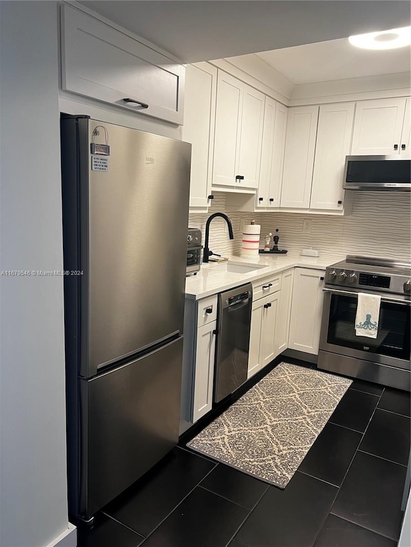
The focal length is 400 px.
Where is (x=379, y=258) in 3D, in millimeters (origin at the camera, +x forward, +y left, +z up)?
(3682, -1591, 141)

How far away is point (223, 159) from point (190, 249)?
69 centimetres

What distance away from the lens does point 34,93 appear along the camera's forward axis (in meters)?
1.32

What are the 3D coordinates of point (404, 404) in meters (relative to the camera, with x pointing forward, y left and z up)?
(3.04, -1.50, -0.99)

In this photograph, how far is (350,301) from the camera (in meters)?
3.34

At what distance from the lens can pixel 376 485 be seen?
215cm

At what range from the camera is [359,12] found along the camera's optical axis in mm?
1386

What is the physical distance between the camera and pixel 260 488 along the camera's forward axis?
2.08 m

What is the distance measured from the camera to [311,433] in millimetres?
2564

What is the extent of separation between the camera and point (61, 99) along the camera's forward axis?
1458 millimetres

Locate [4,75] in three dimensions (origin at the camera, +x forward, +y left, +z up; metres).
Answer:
(1.21, 0.60, 0.60)

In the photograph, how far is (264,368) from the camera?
11.6 feet

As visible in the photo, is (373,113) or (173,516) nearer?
(173,516)

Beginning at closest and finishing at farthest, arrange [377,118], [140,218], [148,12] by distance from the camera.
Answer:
[148,12], [140,218], [377,118]

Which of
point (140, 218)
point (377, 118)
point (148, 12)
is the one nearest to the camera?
point (148, 12)

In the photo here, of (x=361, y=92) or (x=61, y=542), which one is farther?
(x=361, y=92)

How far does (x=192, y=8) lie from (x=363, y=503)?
232 cm

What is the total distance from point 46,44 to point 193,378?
1775 millimetres

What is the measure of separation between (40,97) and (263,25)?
0.86 metres

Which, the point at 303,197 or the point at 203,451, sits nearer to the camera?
the point at 203,451

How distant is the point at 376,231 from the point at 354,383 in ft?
4.69

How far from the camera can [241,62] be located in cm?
283

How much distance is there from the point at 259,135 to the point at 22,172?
238 cm
